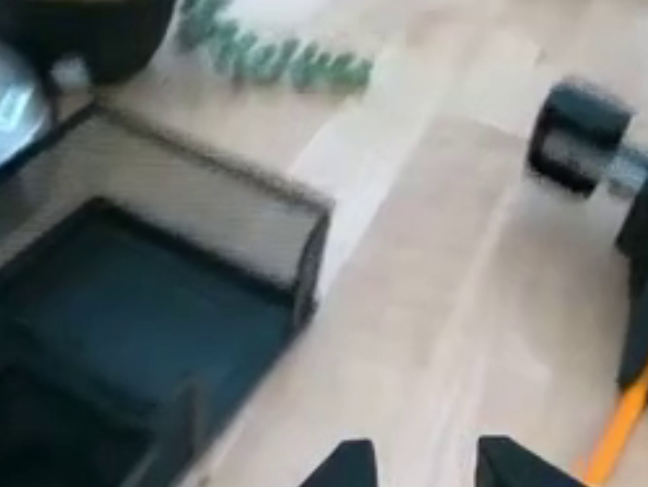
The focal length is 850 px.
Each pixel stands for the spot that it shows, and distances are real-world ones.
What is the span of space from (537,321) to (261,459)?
0.431 ft

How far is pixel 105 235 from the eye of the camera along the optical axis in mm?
334

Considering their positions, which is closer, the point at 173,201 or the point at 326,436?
the point at 326,436

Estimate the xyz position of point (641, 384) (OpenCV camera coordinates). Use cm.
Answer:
(11.9, 5.3, 31.0)

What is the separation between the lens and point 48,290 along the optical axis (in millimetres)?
309

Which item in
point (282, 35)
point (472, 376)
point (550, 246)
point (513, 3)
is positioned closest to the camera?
point (472, 376)

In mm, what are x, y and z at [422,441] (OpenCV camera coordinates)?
(34, 68, 286)

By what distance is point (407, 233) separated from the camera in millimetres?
368

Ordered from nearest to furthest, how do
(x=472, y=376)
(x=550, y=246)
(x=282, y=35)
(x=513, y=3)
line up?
(x=472, y=376) < (x=550, y=246) < (x=282, y=35) < (x=513, y=3)

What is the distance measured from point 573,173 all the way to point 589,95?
37mm

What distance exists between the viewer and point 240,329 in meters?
0.308

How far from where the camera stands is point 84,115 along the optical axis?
31.2 centimetres

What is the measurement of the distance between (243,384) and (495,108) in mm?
237

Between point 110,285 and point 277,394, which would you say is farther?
point 110,285

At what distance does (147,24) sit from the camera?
15.52 inches

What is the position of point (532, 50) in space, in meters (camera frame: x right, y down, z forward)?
(0.123, -0.113, 0.507)

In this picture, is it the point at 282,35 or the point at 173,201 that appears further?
the point at 282,35

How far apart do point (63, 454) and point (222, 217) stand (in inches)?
4.09

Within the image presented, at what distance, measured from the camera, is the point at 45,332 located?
0.965ft

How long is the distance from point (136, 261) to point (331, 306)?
0.077 metres

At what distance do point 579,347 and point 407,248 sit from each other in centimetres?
8.2

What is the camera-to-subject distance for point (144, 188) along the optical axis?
0.329 meters

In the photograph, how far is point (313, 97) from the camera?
1.430ft
